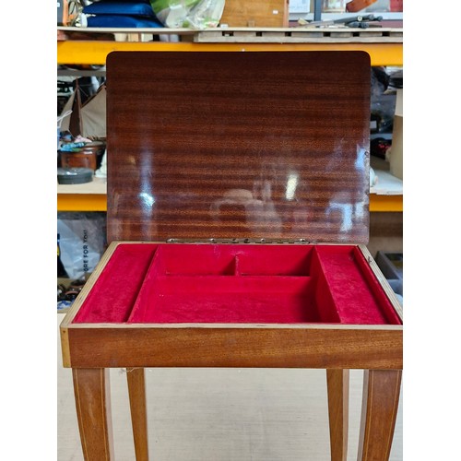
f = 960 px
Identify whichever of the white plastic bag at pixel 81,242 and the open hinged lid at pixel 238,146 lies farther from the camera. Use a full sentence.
Looking at the white plastic bag at pixel 81,242 and the open hinged lid at pixel 238,146, the one further back is the white plastic bag.
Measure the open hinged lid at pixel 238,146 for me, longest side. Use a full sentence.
The estimate for the length of the open hinged lid at pixel 238,146 is 0.44 m.
